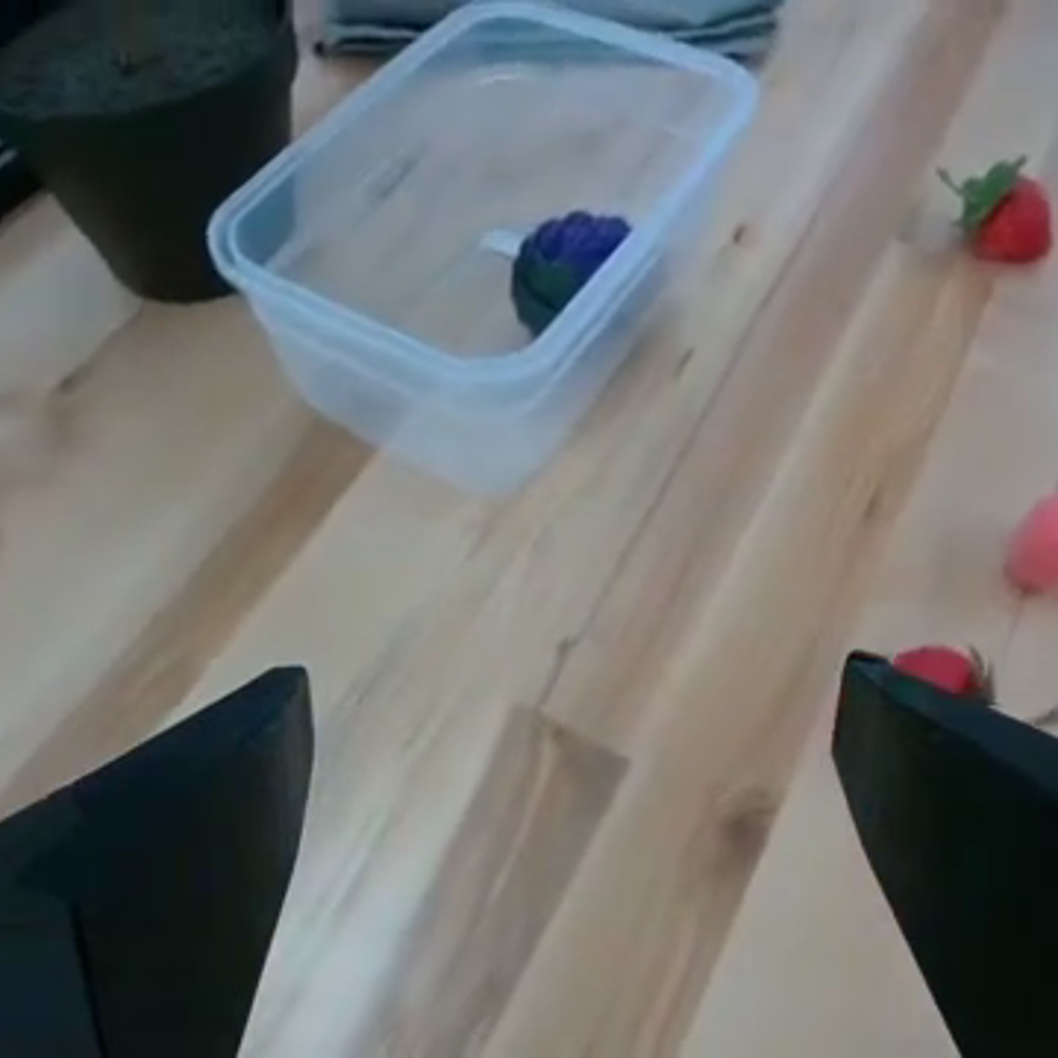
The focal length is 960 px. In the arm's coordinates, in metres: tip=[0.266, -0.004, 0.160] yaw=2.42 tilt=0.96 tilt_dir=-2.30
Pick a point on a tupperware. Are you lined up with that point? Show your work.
Tupperware: at (533, 74)
Where the gripper would land, going straight down: (513, 982)
Error right in the picture ≈ 0.011 m
Error up in the picture ≈ 0.313 m
Picture right, in the arm's axes = (cos(yaw), sin(yaw)) = (cos(2.42), sin(2.42)) = (-0.751, 0.661)
Picture up, in the arm's axes = (-sin(yaw), cos(yaw)) = (-0.661, -0.751)
Move = error right * picture right + error up * picture up = 0.011 * (-0.751, 0.661) + 0.313 * (-0.661, -0.751) = (-0.215, -0.228) m
Goal = tip + move = (0.266, -0.004) + (-0.215, -0.228) = (0.051, -0.232) m
Distance to move = sqrt((-0.215)^2 + (-0.228)^2) = 0.313 m
Lined up (within 0.02 m)? 0.313 >= 0.02, so no
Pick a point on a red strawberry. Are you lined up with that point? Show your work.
Red strawberry: at (1003, 195)
Where the gripper would land, going straight down: (513, 982)
Error right in the picture ≈ 0.201 m
Error up in the picture ≈ 0.283 m
Picture right, in the arm's axes = (cos(yaw), sin(yaw)) = (cos(2.42), sin(2.42)) = (-0.751, 0.661)
Picture up, in the arm's axes = (-sin(yaw), cos(yaw)) = (-0.661, -0.751)
Move = error right * picture right + error up * picture up = 0.201 * (-0.751, 0.661) + 0.283 * (-0.661, -0.751) = (-0.338, -0.080) m
Goal = tip + move = (0.266, -0.004) + (-0.338, -0.080) = (-0.072, -0.084) m
Distance to move = sqrt((-0.338)^2 + (-0.080)^2) = 0.347 m
Lined up (within 0.02 m)? 0.347 >= 0.02, so no
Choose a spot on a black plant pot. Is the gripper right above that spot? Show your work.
Black plant pot: at (139, 166)
Where the gripper would land, going straight down: (513, 982)
Error right in the picture ≈ -0.127 m
Error up in the picture ≈ 0.243 m
Picture right, in the arm's axes = (cos(yaw), sin(yaw)) = (cos(2.42), sin(2.42)) = (-0.751, 0.661)
Picture up, in the arm's axes = (-sin(yaw), cos(yaw)) = (-0.661, -0.751)
Move = error right * picture right + error up * picture up = -0.127 * (-0.751, 0.661) + 0.243 * (-0.661, -0.751) = (-0.065, -0.266) m
Goal = tip + move = (0.266, -0.004) + (-0.065, -0.266) = (0.201, -0.270) m
Distance to move = sqrt((-0.065)^2 + (-0.266)^2) = 0.274 m
Lined up (within 0.02 m)? 0.274 >= 0.02, so no
